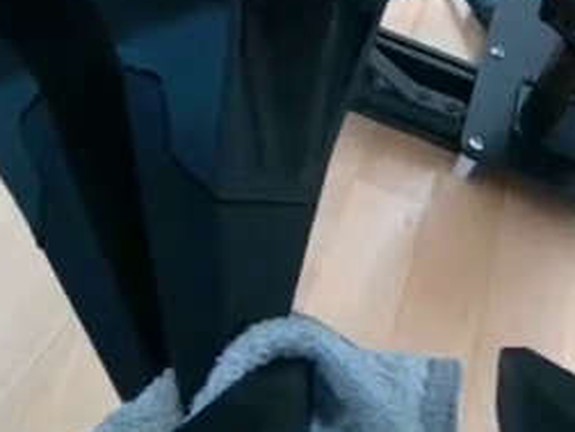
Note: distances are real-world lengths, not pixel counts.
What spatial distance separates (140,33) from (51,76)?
0.061ft

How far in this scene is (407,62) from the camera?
0.49 meters

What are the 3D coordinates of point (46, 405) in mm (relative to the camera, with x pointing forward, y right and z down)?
(327, -105, 83)

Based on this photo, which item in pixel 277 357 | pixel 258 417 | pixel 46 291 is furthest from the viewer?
pixel 46 291

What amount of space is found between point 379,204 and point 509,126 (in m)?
0.09

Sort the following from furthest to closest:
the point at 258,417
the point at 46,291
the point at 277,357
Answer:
the point at 46,291
the point at 277,357
the point at 258,417

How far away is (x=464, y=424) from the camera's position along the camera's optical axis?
34.6cm

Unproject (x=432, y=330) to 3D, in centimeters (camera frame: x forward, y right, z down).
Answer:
(38.0, 7.6, 6.0)

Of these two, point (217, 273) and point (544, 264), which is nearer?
point (217, 273)

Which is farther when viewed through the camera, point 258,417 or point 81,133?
point 81,133

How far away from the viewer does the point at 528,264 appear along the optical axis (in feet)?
1.37

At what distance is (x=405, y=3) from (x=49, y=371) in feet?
1.20

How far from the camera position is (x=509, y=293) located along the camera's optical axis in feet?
1.32

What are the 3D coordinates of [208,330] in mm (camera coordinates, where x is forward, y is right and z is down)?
(112, -12, 17)

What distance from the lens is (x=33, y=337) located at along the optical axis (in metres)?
0.35

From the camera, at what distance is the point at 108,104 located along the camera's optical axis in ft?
0.39

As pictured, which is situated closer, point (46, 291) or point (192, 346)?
point (192, 346)

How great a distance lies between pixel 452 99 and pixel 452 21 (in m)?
0.10

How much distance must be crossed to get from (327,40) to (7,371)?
27.9 centimetres

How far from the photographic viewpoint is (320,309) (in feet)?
1.24

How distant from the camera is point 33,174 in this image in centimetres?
11.9

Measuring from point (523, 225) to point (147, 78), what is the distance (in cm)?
36.7

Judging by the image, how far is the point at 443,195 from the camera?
0.45 meters
